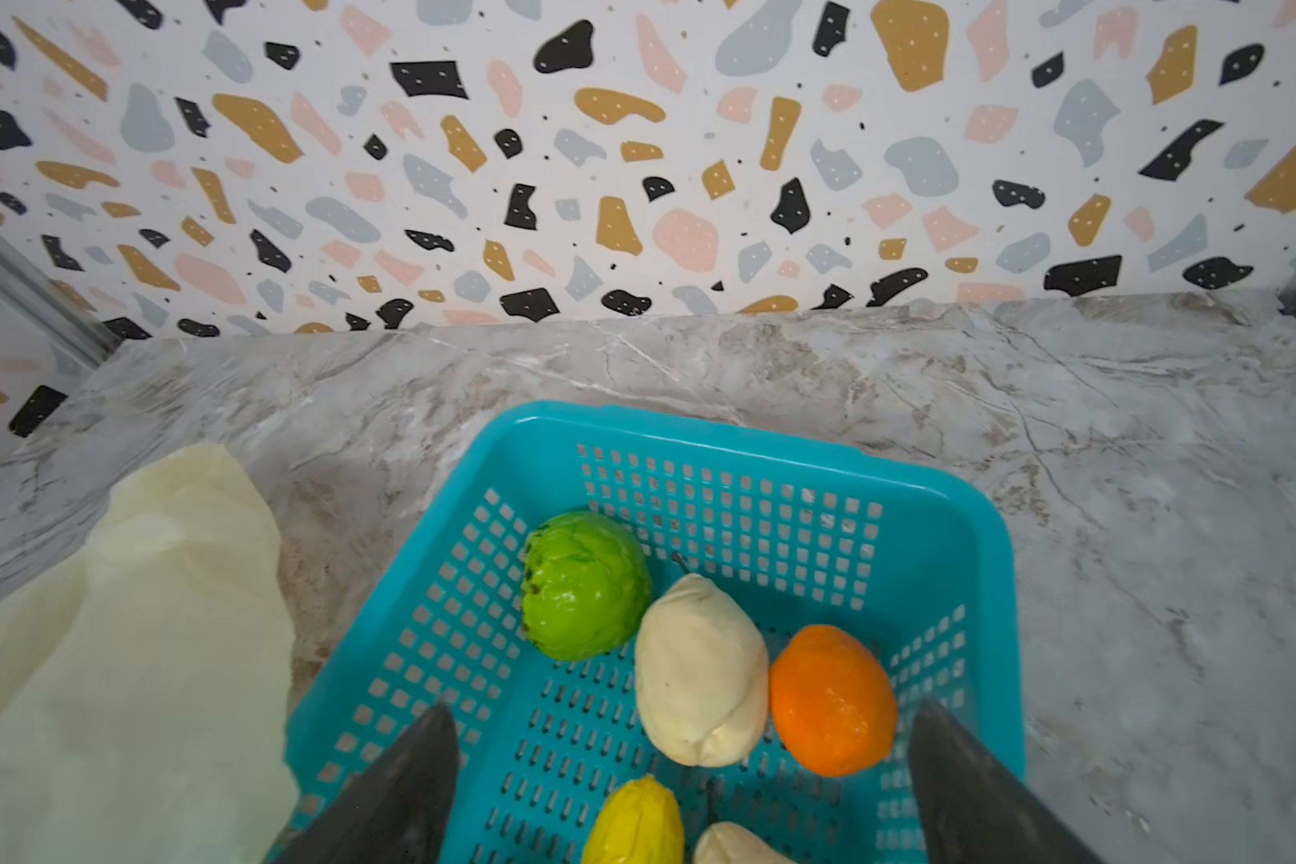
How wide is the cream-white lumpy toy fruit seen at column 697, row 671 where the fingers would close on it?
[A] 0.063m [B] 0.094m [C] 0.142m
A
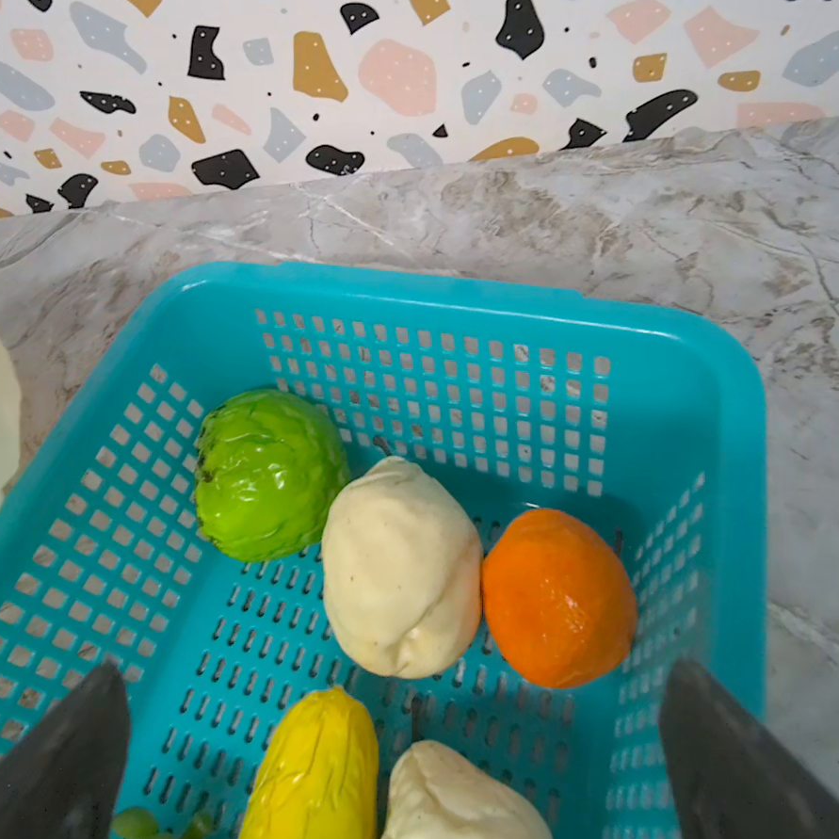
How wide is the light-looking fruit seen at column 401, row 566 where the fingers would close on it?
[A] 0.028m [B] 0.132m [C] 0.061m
C
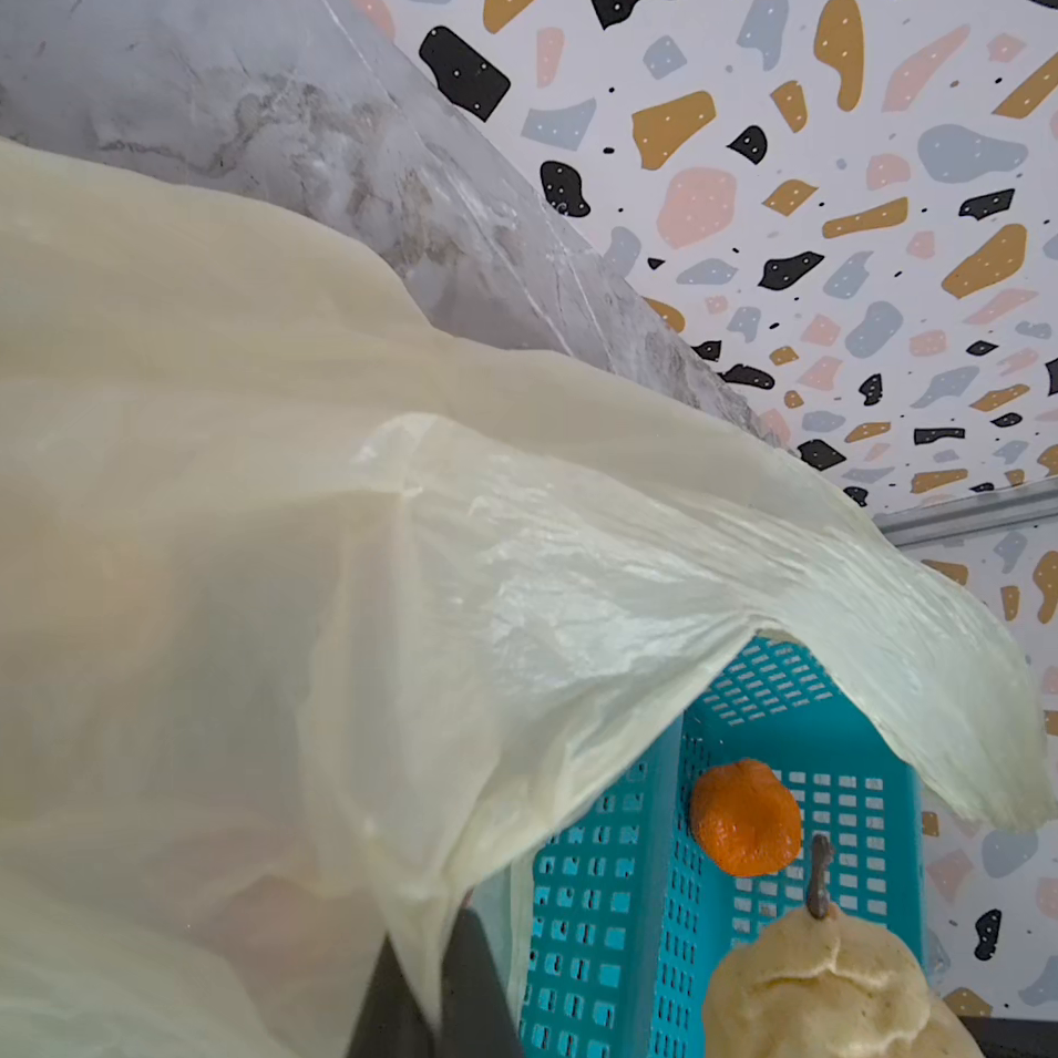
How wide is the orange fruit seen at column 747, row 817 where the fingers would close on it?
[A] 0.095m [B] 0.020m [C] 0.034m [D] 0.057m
D
